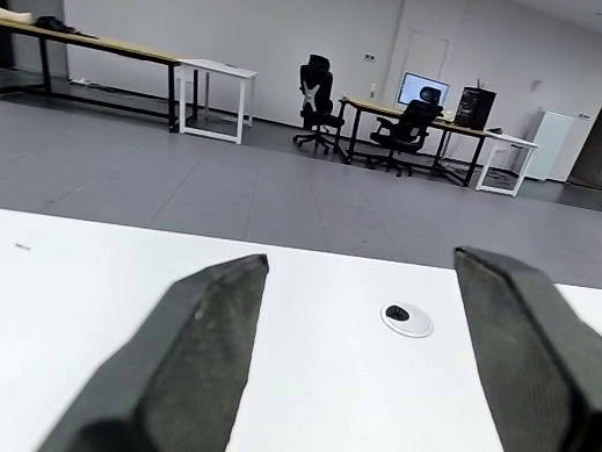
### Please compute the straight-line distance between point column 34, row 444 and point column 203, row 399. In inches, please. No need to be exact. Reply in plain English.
Straight-line distance, point column 34, row 444 to point column 203, row 399: 9 inches.

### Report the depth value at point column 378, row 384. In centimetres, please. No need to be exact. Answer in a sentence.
The depth of point column 378, row 384 is 29 centimetres.

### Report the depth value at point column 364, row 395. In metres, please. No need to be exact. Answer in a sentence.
The depth of point column 364, row 395 is 0.28 metres.

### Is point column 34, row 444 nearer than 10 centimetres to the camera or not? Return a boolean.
false

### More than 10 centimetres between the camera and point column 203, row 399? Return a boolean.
false

